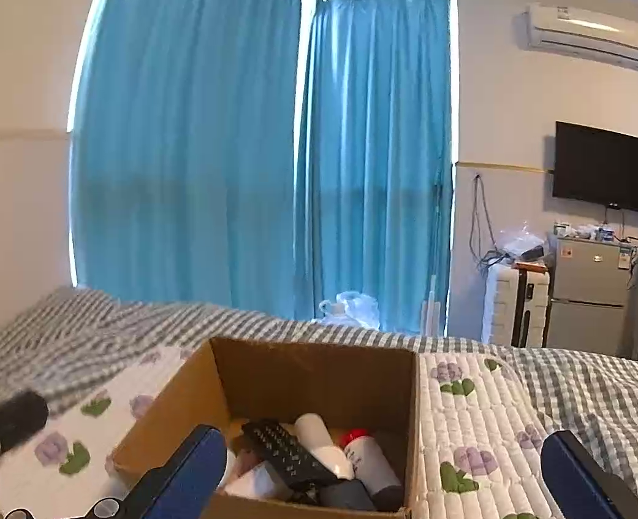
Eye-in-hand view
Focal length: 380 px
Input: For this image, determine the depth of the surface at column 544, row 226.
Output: about 1.85 m
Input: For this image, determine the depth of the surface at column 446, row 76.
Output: about 2.04 m
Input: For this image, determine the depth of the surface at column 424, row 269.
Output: about 2.25 m
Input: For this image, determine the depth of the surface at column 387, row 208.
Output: about 2.29 m
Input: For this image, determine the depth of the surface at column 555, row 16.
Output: about 1.53 m
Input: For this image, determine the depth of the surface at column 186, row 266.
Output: about 1.52 m
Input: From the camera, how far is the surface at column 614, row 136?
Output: about 1.56 m
